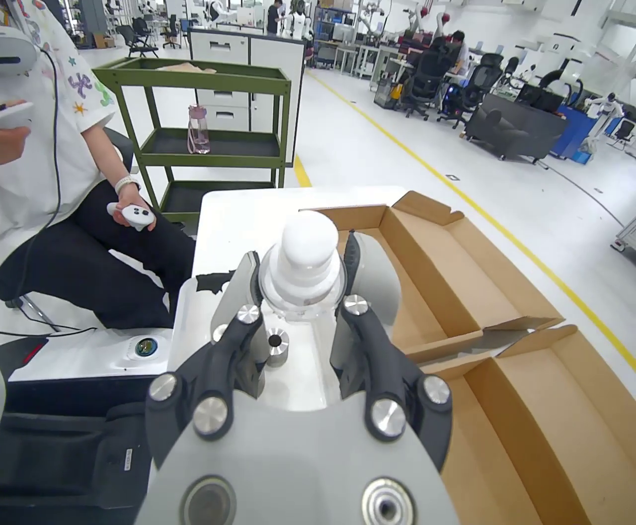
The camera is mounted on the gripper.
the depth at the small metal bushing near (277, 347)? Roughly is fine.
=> About 0.3m.
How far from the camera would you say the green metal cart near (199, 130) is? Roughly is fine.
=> About 1.1m.
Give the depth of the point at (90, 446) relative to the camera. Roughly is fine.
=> About 0.5m.
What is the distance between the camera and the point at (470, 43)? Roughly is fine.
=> About 4.6m.
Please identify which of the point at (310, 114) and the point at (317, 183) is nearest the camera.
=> The point at (317, 183).
